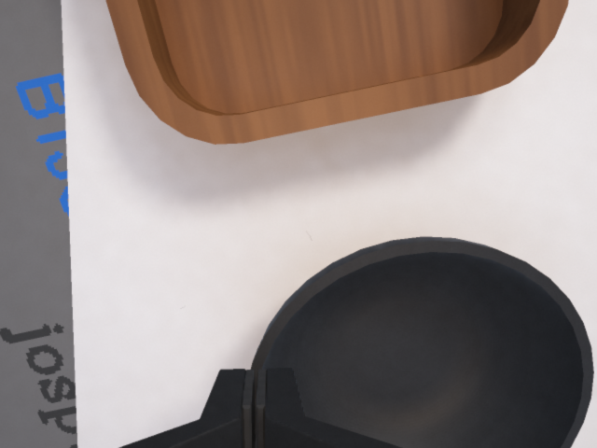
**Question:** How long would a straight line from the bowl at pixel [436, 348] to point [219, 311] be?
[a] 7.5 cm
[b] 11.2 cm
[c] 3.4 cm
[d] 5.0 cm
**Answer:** [a] 7.5 cm

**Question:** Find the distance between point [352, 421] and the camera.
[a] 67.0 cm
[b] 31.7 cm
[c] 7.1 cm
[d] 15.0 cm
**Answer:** [d] 15.0 cm

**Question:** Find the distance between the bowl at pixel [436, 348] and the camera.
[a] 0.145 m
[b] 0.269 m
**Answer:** [a] 0.145 m

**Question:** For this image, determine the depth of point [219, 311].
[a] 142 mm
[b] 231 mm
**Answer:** [a] 142 mm

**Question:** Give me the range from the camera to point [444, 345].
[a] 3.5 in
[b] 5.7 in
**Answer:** [b] 5.7 in

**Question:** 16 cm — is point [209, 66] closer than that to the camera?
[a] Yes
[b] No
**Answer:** [a] Yes

